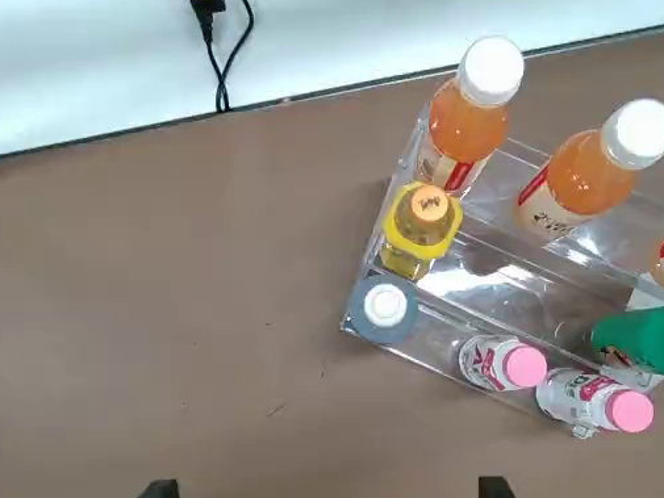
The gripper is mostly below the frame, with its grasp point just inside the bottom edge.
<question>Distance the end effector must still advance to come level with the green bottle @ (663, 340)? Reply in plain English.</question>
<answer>Looks like 30.3 centimetres.</answer>
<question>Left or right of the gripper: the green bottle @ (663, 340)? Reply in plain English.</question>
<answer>Right.</answer>
